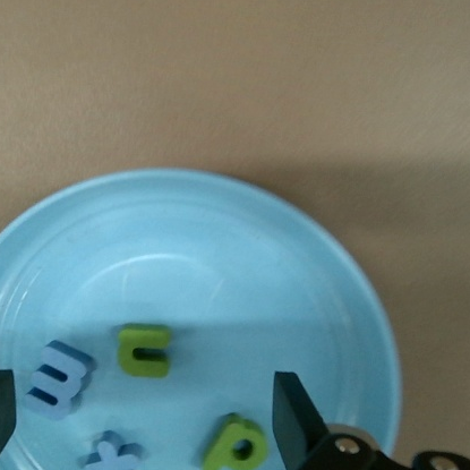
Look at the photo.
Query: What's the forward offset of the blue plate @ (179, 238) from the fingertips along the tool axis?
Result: 43 mm.
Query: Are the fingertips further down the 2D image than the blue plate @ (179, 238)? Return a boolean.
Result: True.
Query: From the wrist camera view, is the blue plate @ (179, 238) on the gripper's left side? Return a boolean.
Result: False
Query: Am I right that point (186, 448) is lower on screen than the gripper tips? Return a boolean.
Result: True.
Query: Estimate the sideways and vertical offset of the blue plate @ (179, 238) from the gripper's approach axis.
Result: Right by 14 mm, up by 55 mm.
